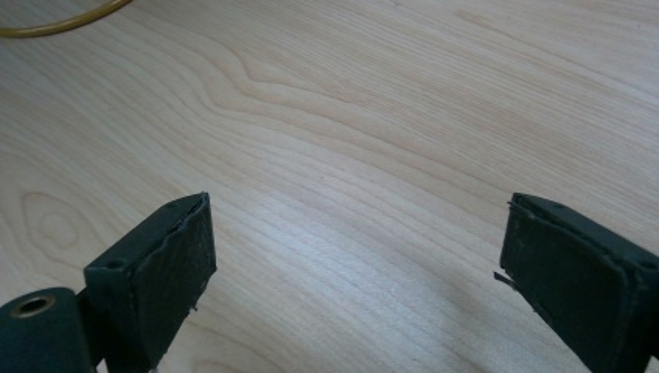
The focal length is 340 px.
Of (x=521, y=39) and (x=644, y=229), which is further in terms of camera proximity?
(x=521, y=39)

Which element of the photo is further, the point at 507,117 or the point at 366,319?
the point at 507,117

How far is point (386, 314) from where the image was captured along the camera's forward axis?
13.3 cm

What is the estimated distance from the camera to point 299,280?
0.142 m

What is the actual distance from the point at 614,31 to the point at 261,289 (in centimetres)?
23.8

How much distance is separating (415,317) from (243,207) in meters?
0.090

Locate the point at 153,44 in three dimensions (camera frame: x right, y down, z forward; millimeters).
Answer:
(-117, -94, 223)

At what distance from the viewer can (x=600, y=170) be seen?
0.152 m

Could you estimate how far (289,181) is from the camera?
0.544 feet

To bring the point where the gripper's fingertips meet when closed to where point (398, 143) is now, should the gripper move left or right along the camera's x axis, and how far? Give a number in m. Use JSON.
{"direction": "right", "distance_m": 0.026}

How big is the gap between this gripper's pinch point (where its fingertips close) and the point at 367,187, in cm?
4.9

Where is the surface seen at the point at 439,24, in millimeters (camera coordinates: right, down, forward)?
(68, -101, 209)

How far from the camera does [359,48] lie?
20.4cm

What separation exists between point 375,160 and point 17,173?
0.192 metres

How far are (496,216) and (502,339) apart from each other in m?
0.050

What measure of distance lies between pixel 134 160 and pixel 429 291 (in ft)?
0.529

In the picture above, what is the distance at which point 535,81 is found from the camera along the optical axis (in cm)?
18.1

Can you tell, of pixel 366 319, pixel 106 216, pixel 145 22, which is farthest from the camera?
pixel 145 22

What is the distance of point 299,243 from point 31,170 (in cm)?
15.5

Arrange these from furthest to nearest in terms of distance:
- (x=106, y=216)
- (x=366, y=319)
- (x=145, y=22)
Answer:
1. (x=145, y=22)
2. (x=106, y=216)
3. (x=366, y=319)

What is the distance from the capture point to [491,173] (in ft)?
0.516

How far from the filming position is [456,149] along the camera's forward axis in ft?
0.542

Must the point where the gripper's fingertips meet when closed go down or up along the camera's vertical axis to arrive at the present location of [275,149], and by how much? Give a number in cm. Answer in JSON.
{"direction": "up", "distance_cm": 2.5}

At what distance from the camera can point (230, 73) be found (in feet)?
0.668

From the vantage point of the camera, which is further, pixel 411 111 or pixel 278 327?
pixel 411 111

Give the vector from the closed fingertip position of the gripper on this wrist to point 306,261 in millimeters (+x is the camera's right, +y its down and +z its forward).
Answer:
(-18, 26, 34)

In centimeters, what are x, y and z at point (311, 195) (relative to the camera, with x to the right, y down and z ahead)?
(-0.8, 0.4, 16.1)
